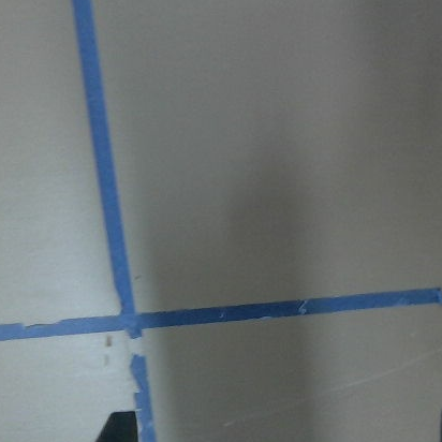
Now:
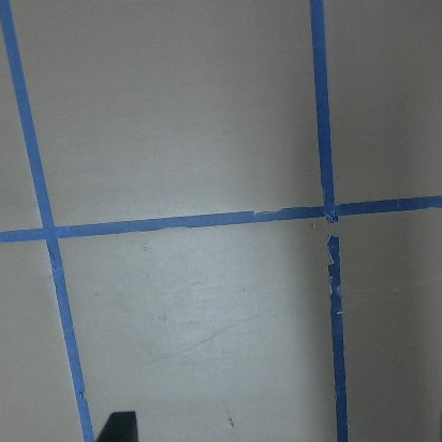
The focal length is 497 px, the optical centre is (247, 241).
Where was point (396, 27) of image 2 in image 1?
[205, 77]
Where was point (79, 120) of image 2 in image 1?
out of view
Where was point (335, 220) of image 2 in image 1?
[138, 334]
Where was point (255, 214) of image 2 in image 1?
[25, 327]
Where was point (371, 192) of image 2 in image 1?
[185, 298]
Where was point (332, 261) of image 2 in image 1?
[138, 388]
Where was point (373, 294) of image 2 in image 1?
[197, 430]
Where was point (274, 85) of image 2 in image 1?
[37, 151]
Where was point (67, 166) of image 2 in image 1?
out of view
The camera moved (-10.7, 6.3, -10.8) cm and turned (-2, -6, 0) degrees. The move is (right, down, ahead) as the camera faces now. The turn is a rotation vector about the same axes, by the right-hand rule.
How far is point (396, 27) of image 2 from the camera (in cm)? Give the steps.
Match in image 1: (205, 77)
Lens distortion: small
Without the rotation = (205, 77) rotated by (2, 6, 0) degrees = (257, 58)
Disparity in x = 257 - 396 = -139 px
Pixels from centre = 257 - 247 = 10 px
Depth = (focal length * move right - pixels from centre * move ahead) / disparity = (497 * (-10.7) - 10 * (-10.8)) / (-139) = (-5317.9 - (-108)) / (-139) = -5209.9 / (-139) = 37.5 cm
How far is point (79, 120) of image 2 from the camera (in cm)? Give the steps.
Match in image 1: out of view, so can't triangulate
Depth ≈ 40.4 cm
